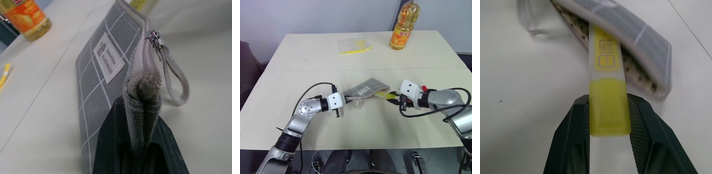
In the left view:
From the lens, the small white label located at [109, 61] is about 14.3 centimeters away.
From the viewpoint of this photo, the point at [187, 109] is 12.2 centimeters away.
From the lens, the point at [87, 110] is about 15.5 centimeters away.
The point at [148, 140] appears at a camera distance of 5.9 centimeters.
